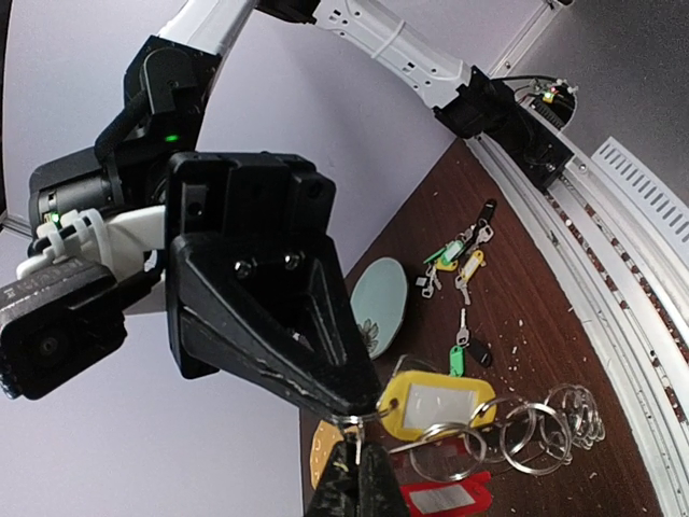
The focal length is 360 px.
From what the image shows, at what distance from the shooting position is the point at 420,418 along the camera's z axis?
100 millimetres

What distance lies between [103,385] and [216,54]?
0.752m

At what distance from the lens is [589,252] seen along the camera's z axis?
34.2cm

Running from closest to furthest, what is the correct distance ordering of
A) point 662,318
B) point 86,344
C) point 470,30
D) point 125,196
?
point 86,344, point 125,196, point 662,318, point 470,30

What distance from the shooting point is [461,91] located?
375 mm

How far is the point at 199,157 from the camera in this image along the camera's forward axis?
4.81 inches

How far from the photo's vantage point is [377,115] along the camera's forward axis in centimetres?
62.9

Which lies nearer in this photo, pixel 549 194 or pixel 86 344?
pixel 86 344

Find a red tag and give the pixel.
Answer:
[441,498]

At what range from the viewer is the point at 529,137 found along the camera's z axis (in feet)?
1.418

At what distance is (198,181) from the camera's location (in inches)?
4.90

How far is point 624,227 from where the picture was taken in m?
0.306

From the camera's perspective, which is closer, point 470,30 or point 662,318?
point 662,318

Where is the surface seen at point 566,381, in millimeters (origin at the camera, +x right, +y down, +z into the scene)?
(219, 117, 319)

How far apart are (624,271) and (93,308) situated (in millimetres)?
410

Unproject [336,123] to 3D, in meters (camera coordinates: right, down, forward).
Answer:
(-0.035, -0.271, 0.637)

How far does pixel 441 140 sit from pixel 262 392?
71.8 centimetres

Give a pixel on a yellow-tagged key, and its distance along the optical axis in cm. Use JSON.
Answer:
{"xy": [436, 405], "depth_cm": 10.0}

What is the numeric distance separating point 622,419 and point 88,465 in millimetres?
863
